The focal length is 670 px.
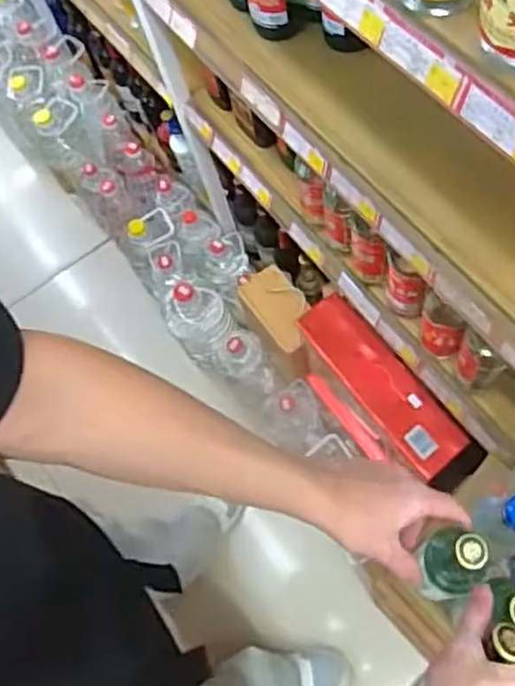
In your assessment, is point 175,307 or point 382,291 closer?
point 382,291

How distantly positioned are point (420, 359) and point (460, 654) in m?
0.497

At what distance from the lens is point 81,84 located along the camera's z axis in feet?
5.868

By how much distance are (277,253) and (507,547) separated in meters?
0.927

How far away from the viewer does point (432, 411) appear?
107.0cm

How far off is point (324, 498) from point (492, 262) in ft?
1.123

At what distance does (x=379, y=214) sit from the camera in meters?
0.780

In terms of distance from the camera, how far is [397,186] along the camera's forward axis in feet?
2.607

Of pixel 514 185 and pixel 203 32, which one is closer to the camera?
pixel 514 185

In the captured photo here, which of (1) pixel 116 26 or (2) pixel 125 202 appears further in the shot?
(2) pixel 125 202

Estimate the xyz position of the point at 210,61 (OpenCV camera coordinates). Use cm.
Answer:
(-6.7, -39.9, 91.5)

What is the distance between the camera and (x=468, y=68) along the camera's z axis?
0.460 meters

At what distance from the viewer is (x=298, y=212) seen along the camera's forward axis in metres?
1.116

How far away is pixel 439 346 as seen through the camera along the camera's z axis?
961 millimetres

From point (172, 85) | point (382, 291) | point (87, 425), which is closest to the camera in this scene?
point (87, 425)

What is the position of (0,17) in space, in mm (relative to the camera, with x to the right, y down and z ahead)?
(-750, -964, 1957)

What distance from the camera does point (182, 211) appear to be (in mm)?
1747

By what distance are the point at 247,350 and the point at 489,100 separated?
1146 mm

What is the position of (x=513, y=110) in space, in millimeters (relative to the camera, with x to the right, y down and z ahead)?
(182, -165, 441)

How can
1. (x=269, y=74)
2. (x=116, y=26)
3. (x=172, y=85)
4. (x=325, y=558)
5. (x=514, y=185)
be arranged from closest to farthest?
(x=514, y=185)
(x=269, y=74)
(x=172, y=85)
(x=116, y=26)
(x=325, y=558)

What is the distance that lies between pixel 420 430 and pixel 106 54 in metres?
1.382

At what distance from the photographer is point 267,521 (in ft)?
5.459

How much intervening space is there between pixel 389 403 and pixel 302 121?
49.9cm
